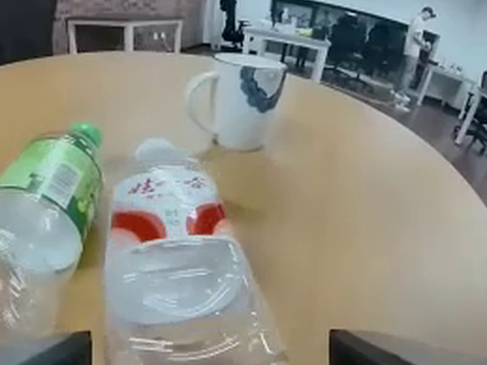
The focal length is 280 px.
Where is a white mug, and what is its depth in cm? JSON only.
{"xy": [245, 81], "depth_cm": 25.7}
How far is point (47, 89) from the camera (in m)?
0.435
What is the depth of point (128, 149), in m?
0.291
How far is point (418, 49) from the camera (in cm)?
412.8
